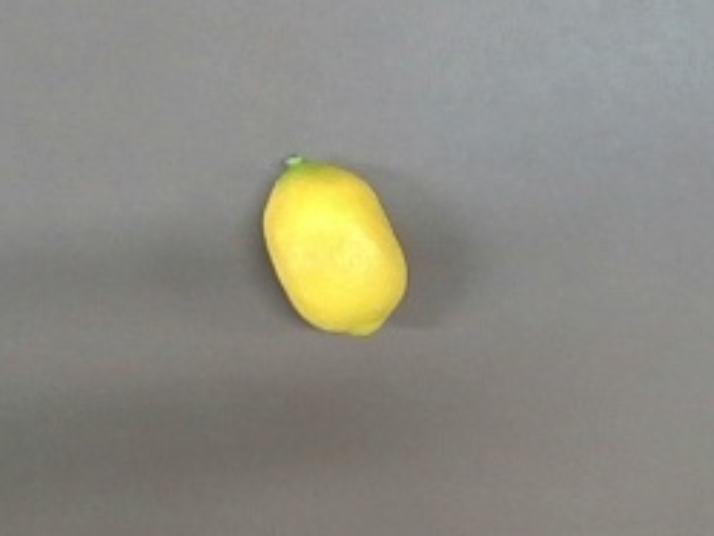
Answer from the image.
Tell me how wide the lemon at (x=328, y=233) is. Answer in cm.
Approx. 5.8 centimetres.
